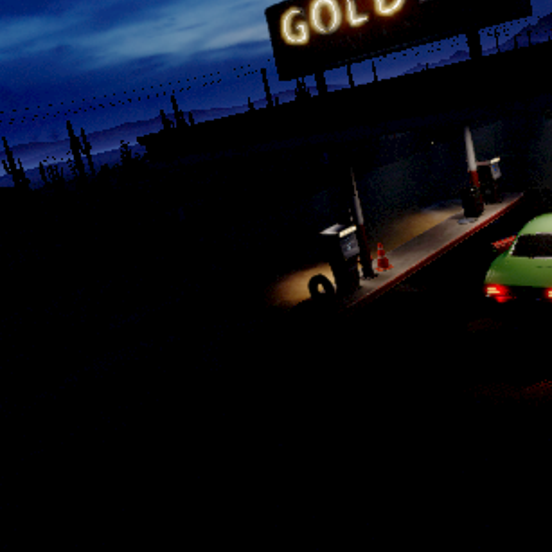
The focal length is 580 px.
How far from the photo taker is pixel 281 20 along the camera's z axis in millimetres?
11423

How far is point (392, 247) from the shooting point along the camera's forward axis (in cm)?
1740

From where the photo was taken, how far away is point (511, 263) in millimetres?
10492

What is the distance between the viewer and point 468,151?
706 inches

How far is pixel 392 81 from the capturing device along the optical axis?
7737mm

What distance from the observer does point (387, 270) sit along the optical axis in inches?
580

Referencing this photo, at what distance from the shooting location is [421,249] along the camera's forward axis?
52.0ft

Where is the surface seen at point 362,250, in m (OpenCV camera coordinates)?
(2.14, -0.62, 14.29)

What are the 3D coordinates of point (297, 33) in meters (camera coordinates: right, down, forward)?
(0.41, -4.95, 11.25)

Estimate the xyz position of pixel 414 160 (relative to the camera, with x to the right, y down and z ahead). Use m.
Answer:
(7.86, -6.49, 31.84)

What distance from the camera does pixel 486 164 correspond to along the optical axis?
18.4 m

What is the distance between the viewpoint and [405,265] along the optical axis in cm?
1481
